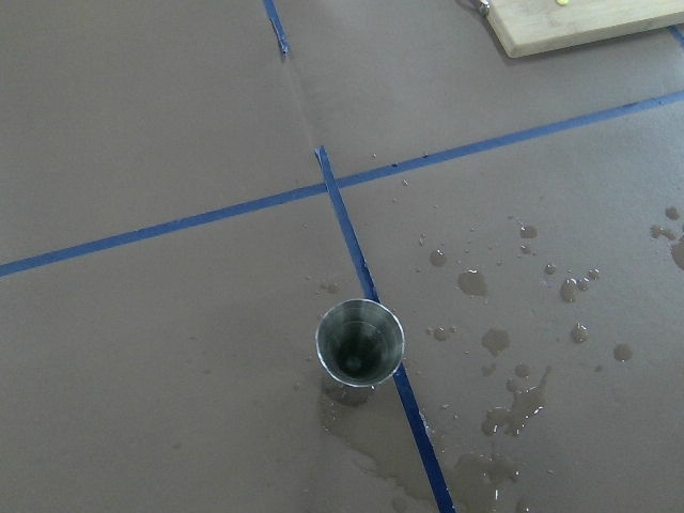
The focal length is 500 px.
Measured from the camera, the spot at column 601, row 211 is 43 cm away.
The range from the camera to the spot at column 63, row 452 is 35 cm.
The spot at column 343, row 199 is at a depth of 43 cm.
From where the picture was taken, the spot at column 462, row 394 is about 37 cm away.
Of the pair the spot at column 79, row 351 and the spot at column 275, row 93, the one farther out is the spot at column 275, row 93.
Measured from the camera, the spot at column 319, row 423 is 36 cm away.
